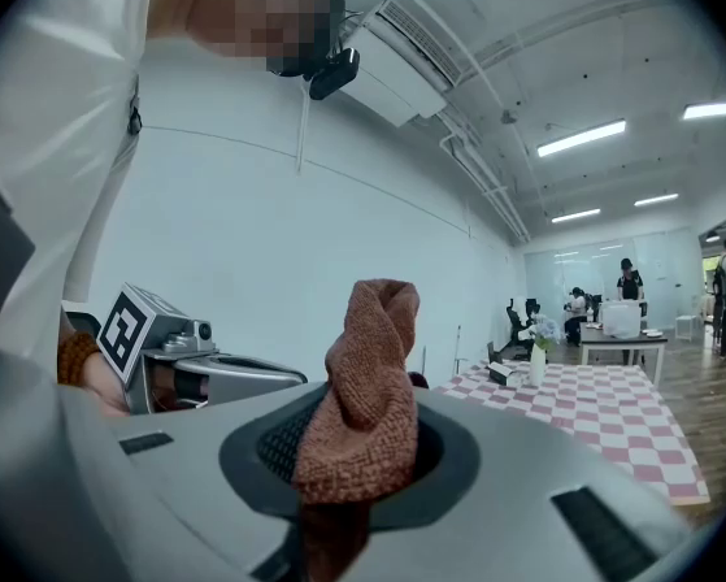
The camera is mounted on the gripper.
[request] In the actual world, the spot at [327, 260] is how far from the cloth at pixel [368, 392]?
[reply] 118.4 centimeters
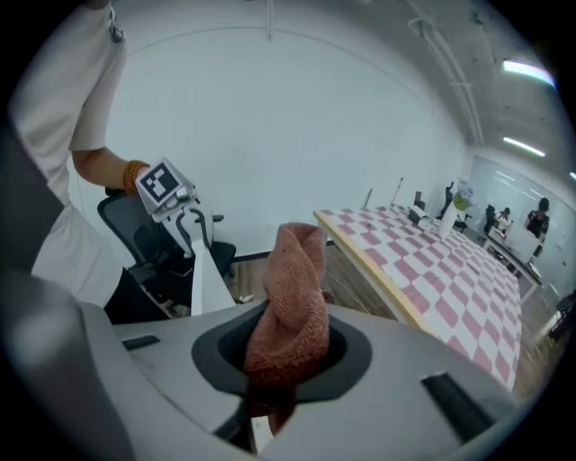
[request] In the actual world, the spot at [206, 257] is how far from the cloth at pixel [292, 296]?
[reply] 26.3 centimeters
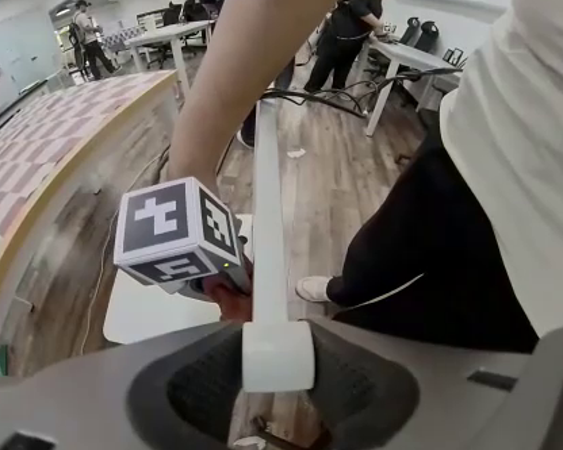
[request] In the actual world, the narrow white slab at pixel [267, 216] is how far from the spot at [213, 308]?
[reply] 44.3 centimeters
